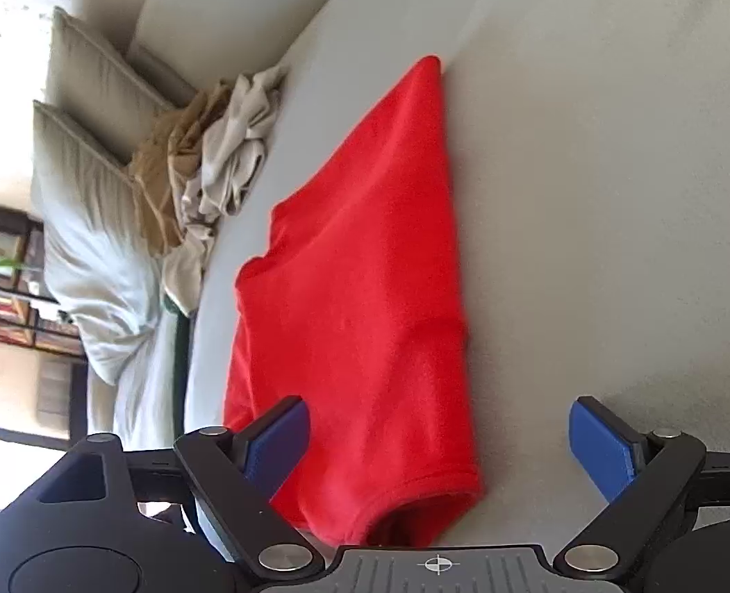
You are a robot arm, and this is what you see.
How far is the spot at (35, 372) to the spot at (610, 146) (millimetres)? 3447
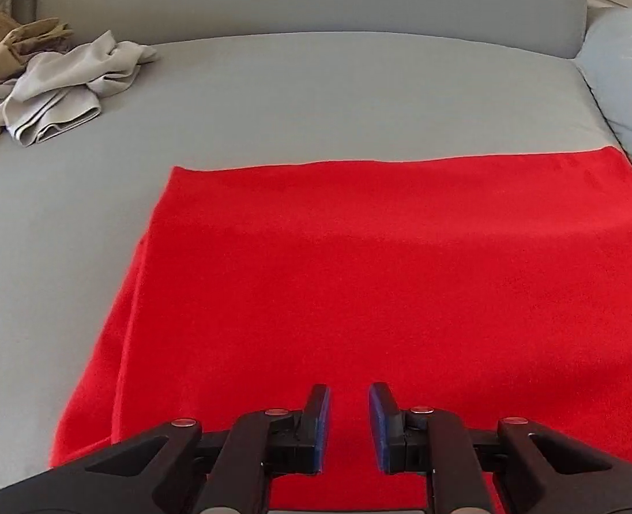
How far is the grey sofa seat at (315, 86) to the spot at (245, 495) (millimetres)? 403
